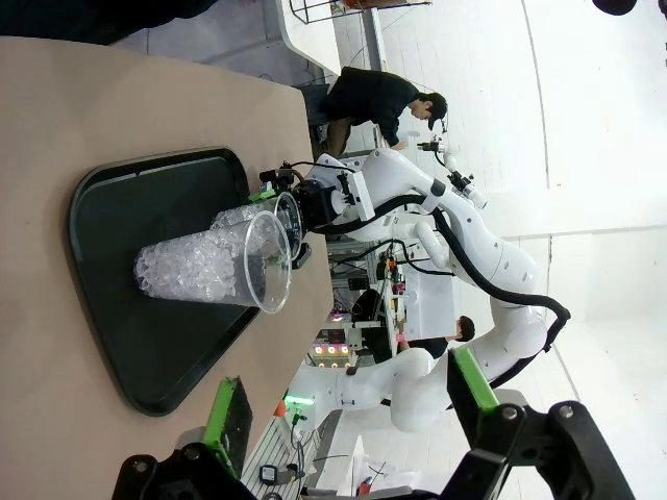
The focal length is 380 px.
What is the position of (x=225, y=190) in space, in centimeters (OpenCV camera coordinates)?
(-17.5, -12.0, 53.2)

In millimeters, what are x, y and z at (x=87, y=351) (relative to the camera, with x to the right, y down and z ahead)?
(-235, 74, 285)

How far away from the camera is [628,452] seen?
7.175 feet

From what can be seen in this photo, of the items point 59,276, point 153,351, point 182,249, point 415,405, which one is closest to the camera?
point 59,276

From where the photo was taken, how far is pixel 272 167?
70.9 centimetres

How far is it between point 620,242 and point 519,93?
206.0cm

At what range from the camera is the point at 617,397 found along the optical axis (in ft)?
9.230

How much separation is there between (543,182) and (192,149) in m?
4.028

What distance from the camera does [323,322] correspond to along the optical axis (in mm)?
999

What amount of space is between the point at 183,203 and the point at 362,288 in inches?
95.25

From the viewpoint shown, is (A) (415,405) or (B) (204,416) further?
(A) (415,405)

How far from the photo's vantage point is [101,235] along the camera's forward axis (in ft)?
1.008

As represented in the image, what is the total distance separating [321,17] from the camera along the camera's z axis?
1.006 meters

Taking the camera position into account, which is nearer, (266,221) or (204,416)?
(266,221)

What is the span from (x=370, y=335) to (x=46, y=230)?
2.956 metres

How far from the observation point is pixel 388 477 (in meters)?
1.196

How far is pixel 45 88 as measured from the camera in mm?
222

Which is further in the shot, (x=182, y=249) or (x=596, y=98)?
(x=596, y=98)

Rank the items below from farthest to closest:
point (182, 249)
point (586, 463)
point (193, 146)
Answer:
point (193, 146) → point (182, 249) → point (586, 463)

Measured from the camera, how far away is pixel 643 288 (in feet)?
11.744

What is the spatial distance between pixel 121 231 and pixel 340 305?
2871 mm

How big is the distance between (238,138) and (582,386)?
3.935 metres

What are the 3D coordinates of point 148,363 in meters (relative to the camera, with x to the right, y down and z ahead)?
(-0.213, 0.101, 0.365)
